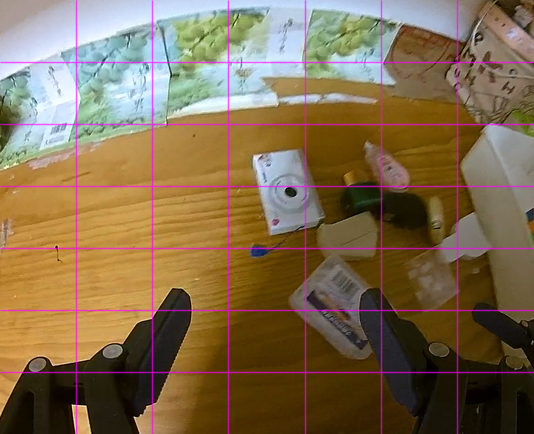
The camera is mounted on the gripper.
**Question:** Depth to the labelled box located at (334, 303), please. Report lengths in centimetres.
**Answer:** Maybe 23.1cm.

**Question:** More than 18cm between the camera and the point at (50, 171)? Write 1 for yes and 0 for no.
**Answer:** 1

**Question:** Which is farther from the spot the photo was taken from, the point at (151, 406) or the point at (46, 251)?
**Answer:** The point at (46, 251), by depth.

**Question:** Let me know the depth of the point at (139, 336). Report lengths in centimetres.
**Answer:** Around 7.9cm.

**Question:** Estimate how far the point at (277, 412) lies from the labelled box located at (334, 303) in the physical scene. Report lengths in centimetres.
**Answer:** Straight line: 11.8cm.

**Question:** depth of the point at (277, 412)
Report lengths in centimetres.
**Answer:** I'd estimate 21.8cm.

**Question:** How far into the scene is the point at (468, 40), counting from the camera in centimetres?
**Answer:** The camera is 36.3cm from the point at (468, 40).

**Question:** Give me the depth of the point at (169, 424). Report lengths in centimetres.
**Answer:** Its depth is about 20.3cm.

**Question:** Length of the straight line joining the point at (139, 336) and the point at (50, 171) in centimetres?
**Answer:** I get 35.3cm.

